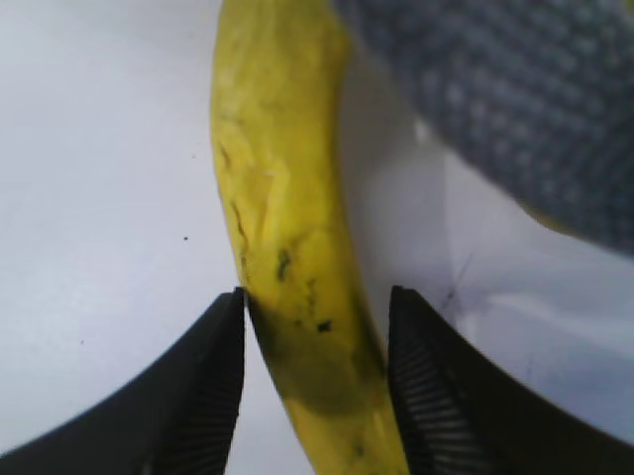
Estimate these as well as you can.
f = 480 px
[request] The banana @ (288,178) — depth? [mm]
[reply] 105
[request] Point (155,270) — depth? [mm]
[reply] 166
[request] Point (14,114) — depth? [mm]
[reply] 160
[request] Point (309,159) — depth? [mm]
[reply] 105
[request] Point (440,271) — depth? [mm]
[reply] 158
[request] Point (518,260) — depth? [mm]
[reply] 155
